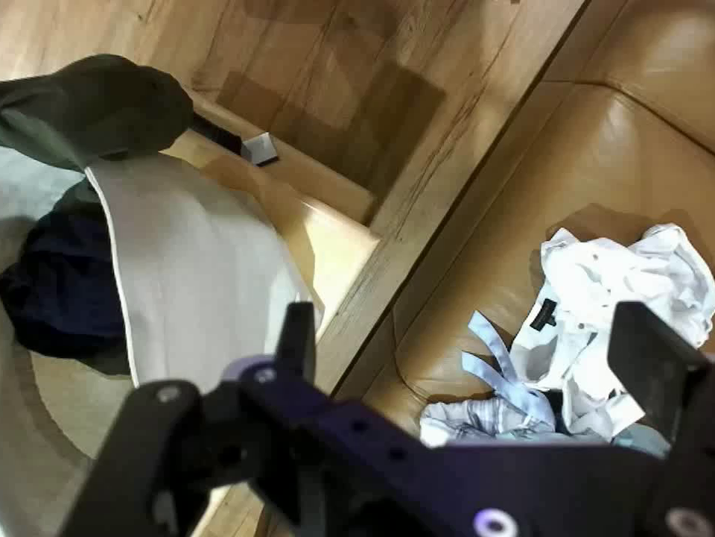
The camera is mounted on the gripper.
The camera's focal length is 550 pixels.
> Which has the lower depth value, the light wood counter at (339,256) or the navy cloth at (65,283)?
The navy cloth is closest.
> Which one is closer up, the black tag at (544,315) or the dark green cloth at (77,112)?
Pretty sure it's the dark green cloth.
> So how far away from us is the surface at (480,68) in this picture?
About 1.205 m from the camera.
> Of the two, the surface at (119,118) and the surface at (596,499), which one is farther back?
The surface at (119,118).
